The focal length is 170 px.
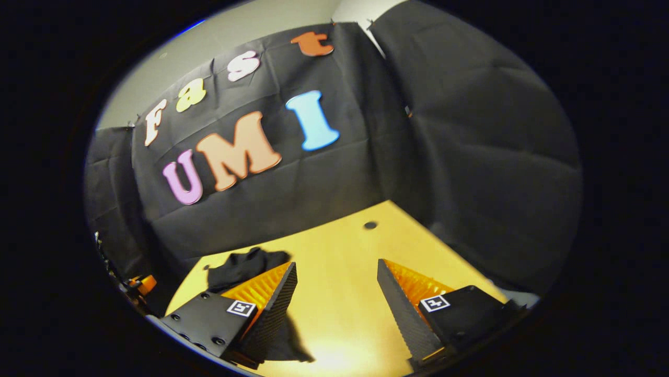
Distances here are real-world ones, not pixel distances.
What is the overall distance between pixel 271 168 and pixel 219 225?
44.5 centimetres

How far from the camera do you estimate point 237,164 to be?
0.689m

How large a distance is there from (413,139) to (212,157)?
102.1cm

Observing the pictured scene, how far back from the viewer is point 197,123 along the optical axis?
0.587 m

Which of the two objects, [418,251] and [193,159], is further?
[193,159]

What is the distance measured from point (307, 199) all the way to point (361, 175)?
286 mm

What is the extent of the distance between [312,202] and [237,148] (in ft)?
1.512

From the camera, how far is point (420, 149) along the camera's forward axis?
807 millimetres

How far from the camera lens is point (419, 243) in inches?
17.09

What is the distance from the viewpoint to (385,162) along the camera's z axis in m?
0.799

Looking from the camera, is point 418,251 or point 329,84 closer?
point 418,251

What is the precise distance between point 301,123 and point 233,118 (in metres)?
0.331

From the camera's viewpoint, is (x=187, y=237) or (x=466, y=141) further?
(x=187, y=237)

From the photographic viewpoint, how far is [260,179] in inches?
28.67

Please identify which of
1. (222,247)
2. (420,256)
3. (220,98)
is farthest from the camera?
(222,247)

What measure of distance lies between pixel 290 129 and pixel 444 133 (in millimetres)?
687

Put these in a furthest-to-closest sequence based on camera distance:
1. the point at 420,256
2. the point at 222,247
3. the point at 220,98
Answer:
1. the point at 222,247
2. the point at 220,98
3. the point at 420,256

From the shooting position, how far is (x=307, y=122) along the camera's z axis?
0.670m

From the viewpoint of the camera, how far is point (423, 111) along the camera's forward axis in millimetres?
633

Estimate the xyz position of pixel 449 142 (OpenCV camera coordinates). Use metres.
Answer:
(0.531, -0.315, 0.583)

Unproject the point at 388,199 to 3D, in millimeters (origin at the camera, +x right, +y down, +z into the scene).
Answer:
(313, -32, 882)

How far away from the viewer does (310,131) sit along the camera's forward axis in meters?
0.686

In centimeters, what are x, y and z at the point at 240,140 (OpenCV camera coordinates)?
(-40.3, -32.9, 65.5)
